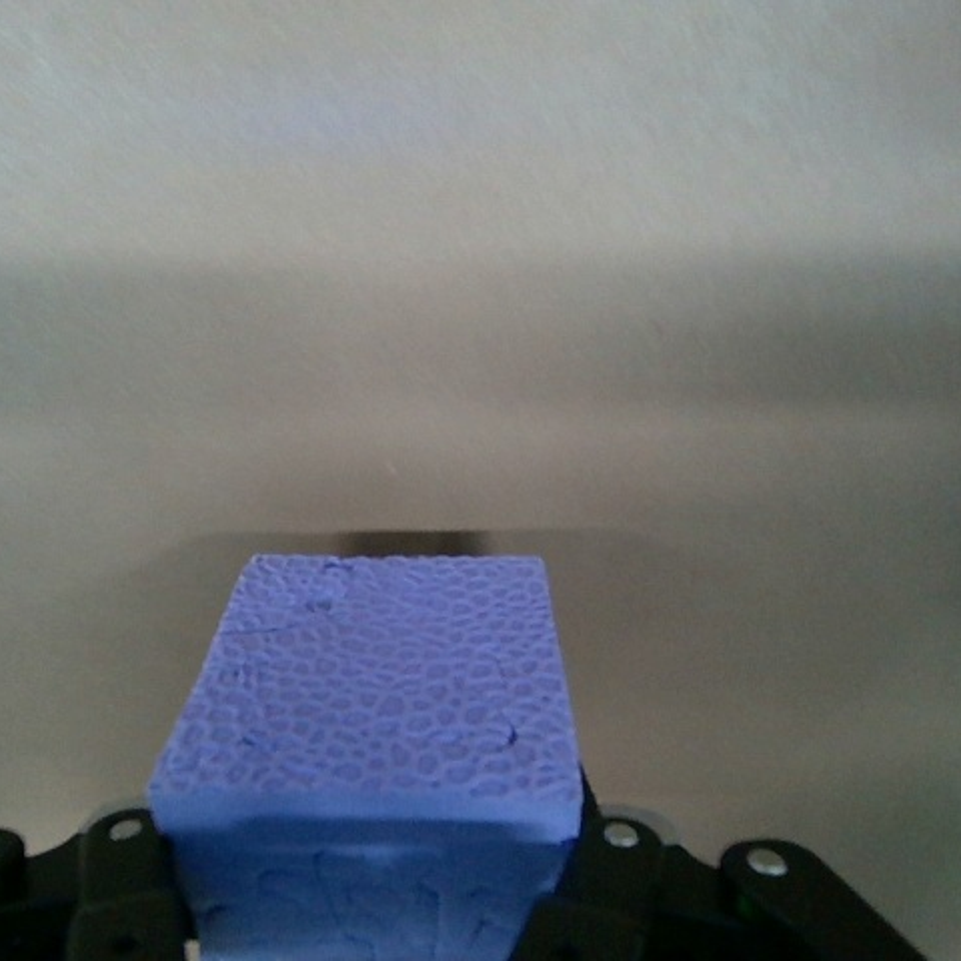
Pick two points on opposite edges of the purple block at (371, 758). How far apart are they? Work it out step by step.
Real span ≈ 5.8 cm
Opposite edges: (161, 758), (577, 758)
Span in the image = 577 - 161 = 416 px
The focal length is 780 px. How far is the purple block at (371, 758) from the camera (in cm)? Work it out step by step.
Depth = focal length · real span / span in the image = 780 · 5.8 / 416 = 10.9 cm
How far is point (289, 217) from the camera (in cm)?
15.1
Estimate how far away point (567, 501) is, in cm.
17.4
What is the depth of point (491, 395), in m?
0.164
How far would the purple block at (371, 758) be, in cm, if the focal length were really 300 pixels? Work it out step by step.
Depth = focal length · real span / span in the image = 300 · 5.8 / 416 = 4.2 cm
